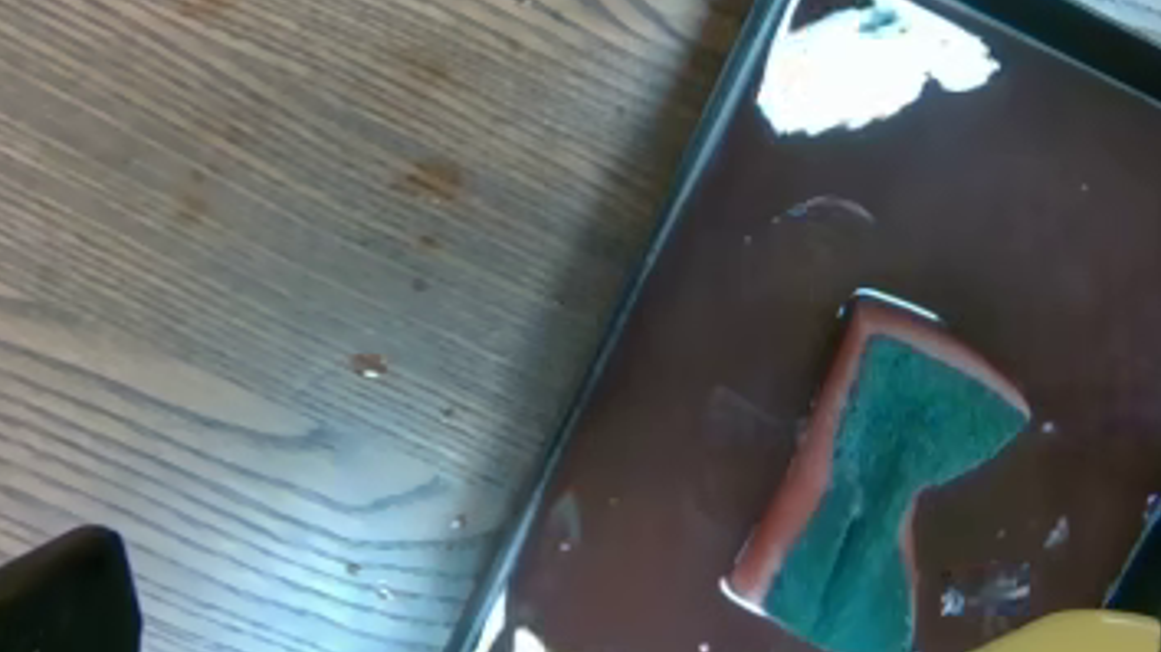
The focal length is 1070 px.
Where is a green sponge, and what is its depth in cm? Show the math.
Position in the image: (880, 486)
Endpoints: (801, 638), (950, 339)
Span in the image = sqrt((950 - 801)**2 + (638 - 339)**2) = 334 px
Real span ~ 9.5 cm
Depth = focal length * real span / span in the image = 1070 * 9.5 / 334 = 30.4 cm
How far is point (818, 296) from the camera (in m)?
0.311
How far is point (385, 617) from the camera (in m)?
0.329
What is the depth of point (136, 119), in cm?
30.5
